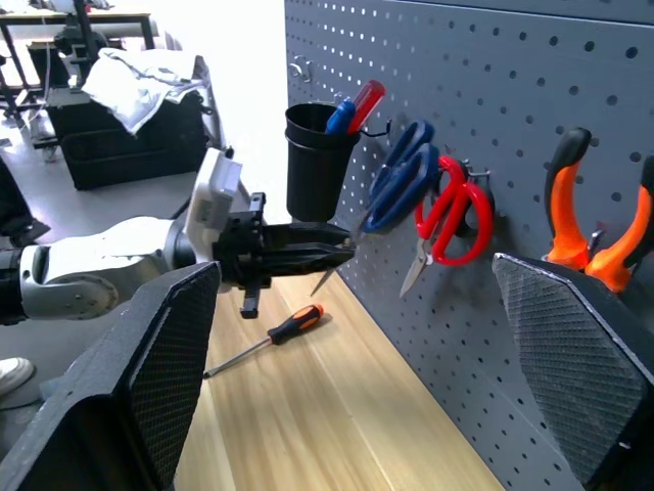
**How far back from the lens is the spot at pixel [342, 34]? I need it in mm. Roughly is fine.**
~467 millimetres.

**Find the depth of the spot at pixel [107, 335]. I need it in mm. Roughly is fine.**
~68 millimetres.

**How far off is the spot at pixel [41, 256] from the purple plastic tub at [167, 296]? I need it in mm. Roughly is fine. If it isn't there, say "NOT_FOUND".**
NOT_FOUND

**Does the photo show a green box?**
No.

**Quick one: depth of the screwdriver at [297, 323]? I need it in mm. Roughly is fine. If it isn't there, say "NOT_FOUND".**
~539 millimetres.

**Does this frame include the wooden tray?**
No.

